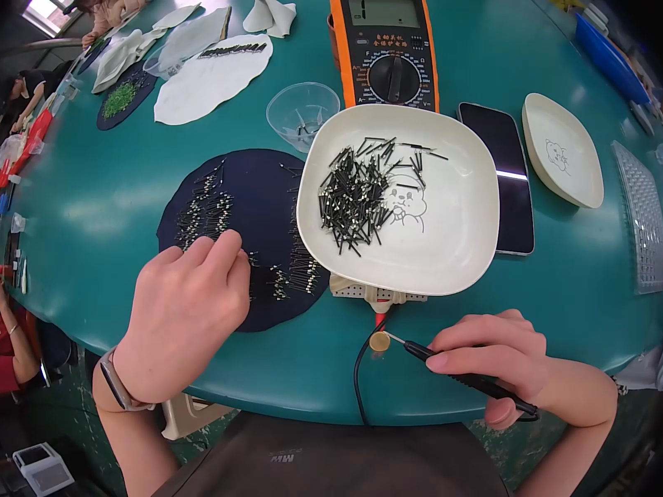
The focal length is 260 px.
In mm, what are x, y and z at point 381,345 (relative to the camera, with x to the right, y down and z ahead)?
(36, 68, 171)

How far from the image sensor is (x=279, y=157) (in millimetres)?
244

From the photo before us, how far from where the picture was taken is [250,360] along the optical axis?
0.718 feet

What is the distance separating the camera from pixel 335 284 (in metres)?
0.20

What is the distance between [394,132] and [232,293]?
18.3 cm

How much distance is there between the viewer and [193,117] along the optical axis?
265mm

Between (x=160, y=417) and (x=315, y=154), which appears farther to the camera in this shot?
(x=160, y=417)

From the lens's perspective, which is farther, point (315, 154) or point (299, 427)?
point (299, 427)

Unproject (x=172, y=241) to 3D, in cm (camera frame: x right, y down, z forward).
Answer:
(-17.3, -1.0, 24.1)

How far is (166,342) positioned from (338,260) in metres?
0.13

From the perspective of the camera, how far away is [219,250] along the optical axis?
16.4cm

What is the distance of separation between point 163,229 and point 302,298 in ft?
0.59

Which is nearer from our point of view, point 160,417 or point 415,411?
point 415,411

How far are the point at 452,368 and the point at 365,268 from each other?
0.311ft

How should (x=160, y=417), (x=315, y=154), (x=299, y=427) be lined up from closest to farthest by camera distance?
(x=315, y=154) < (x=299, y=427) < (x=160, y=417)

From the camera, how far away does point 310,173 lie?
18.7 cm

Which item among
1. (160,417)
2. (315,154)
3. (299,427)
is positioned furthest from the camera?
(160,417)

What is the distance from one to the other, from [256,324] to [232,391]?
80 mm

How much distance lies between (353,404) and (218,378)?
0.451 ft

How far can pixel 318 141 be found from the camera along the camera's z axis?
0.611 ft

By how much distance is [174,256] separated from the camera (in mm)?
150

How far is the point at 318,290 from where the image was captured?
22.3cm

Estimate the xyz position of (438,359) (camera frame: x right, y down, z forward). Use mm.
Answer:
(64, 63, 130)
